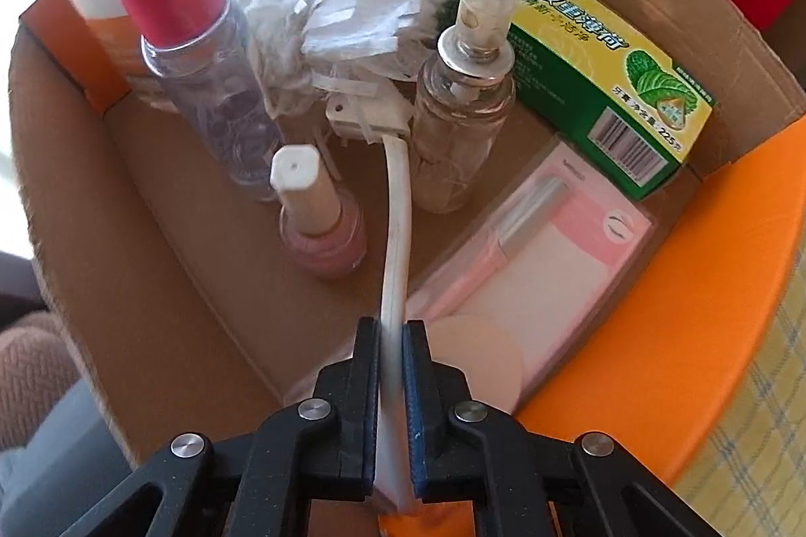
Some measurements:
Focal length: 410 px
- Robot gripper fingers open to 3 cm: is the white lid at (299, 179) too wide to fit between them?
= no
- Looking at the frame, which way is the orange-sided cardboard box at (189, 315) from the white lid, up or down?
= down
